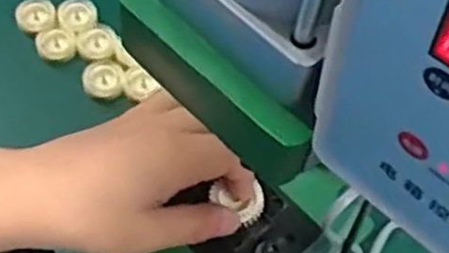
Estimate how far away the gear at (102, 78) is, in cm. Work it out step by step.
Edge pixels: (81, 80), (124, 80)
True size ≈ 3.3 cm
Apparent size = 124 - 81 = 43 px
Focal length ≈ 740 px
Distance = focal length × true size / apparent size = 740 × 3.3 / 43 = 56.8 cm
